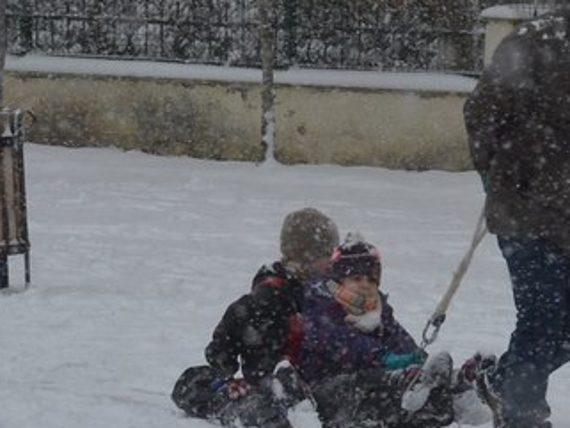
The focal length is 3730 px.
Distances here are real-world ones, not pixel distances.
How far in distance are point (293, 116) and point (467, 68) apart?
1909 millimetres

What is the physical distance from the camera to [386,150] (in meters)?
33.7

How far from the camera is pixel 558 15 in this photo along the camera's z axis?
13.0 m

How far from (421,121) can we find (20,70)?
212 inches

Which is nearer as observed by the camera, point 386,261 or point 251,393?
point 251,393

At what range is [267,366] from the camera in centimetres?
1462

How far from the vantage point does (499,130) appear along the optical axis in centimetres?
1275

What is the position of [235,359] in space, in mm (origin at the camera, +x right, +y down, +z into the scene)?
(-195, 572, 14691)

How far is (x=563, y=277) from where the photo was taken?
12.9m

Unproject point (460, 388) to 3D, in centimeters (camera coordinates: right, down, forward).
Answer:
(66, 65, 1400)

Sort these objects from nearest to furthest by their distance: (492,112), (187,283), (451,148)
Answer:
(492,112), (187,283), (451,148)

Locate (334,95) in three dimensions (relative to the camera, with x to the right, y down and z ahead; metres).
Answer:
(0.45, -1.08, 34.02)

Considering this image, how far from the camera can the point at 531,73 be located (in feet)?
41.5

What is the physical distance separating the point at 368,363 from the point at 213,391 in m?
0.62

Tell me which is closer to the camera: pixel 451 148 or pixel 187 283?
pixel 187 283

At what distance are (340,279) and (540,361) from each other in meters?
1.38

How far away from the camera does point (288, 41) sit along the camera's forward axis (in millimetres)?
34898

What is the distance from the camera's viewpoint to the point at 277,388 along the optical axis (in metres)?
14.0

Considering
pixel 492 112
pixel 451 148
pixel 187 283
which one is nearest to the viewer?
pixel 492 112

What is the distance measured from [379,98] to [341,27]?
1130mm

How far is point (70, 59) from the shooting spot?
121ft

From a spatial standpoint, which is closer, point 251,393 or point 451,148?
point 251,393

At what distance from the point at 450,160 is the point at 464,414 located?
1937 cm
